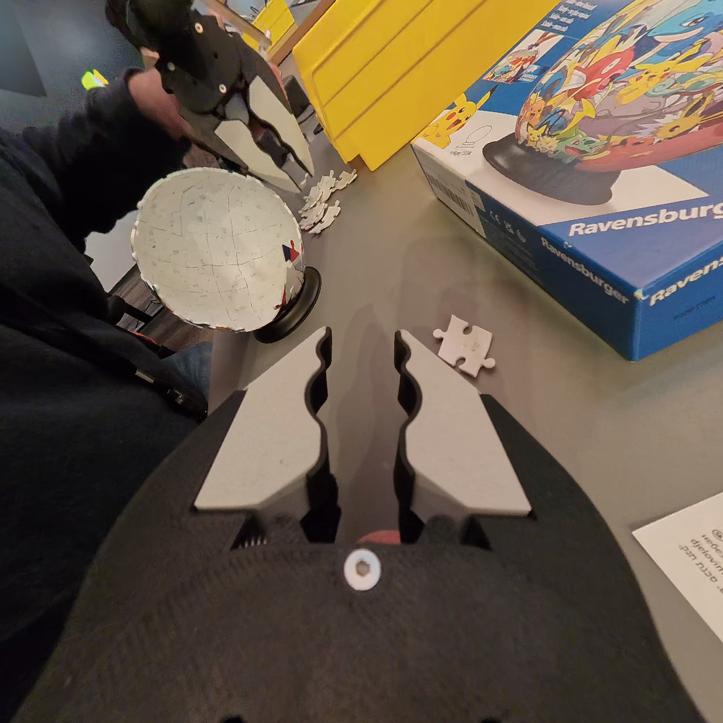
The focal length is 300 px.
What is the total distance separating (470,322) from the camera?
0.176 m

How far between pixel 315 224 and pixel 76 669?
1.212 feet

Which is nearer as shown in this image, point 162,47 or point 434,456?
point 434,456

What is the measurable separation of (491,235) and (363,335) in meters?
0.103

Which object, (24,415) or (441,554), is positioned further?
(24,415)

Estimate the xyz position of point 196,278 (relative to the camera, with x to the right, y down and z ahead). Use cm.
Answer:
(-15.2, -7.6, 27.9)

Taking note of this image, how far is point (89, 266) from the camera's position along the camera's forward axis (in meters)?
0.318

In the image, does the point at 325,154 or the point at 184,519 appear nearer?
the point at 184,519

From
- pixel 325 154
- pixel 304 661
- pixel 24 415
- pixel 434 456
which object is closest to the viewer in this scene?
pixel 304 661

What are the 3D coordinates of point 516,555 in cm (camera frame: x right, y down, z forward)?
(2.8, 3.5, 5.5)

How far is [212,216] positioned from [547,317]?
281 mm

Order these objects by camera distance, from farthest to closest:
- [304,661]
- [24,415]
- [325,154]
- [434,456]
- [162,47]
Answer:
[325,154]
[162,47]
[24,415]
[434,456]
[304,661]

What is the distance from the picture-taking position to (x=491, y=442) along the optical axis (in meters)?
0.078

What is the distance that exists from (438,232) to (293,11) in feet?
7.487

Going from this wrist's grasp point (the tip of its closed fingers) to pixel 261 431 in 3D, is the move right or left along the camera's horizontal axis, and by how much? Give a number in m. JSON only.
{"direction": "left", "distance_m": 0.027}

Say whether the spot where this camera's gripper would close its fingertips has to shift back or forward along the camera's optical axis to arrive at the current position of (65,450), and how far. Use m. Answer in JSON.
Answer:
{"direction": "forward", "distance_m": 0.054}

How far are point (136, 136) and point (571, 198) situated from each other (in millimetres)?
455

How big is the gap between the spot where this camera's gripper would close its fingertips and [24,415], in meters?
0.230

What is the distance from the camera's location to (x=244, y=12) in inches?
57.65

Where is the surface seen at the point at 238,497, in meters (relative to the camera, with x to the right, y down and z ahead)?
(-0.026, 0.029, 0.064)

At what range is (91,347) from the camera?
9.87 inches

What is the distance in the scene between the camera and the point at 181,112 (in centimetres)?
28.6

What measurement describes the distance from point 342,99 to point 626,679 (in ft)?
1.160

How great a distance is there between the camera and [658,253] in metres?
0.093

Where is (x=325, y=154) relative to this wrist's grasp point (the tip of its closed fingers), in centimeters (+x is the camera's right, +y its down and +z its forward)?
(-5.3, -28.7, 29.1)

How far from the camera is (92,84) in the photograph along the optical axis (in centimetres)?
242.1

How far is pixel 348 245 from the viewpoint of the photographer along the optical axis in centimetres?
29.0
